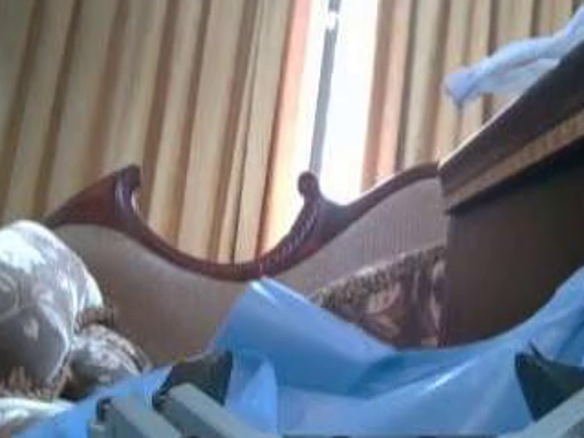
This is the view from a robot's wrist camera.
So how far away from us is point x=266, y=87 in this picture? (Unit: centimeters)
249.1 centimeters
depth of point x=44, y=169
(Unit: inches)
100.8 inches
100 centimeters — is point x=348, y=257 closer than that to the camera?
no
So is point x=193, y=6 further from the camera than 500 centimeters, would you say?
no
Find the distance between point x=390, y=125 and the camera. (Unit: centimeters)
255.0 centimeters
